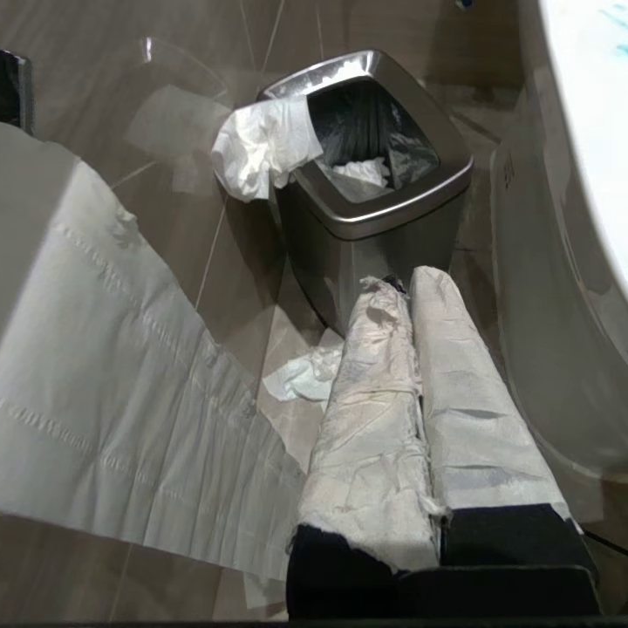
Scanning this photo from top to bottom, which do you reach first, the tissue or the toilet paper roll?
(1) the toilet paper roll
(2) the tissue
(2)
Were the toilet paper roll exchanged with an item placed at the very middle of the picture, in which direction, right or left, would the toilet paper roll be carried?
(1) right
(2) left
(1)
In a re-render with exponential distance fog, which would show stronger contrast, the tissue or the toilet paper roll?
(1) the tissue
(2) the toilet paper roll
(2)
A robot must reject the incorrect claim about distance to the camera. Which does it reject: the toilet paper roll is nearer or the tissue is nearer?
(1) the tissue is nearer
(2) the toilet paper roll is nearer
(1)
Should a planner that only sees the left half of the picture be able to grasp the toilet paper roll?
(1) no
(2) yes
(2)
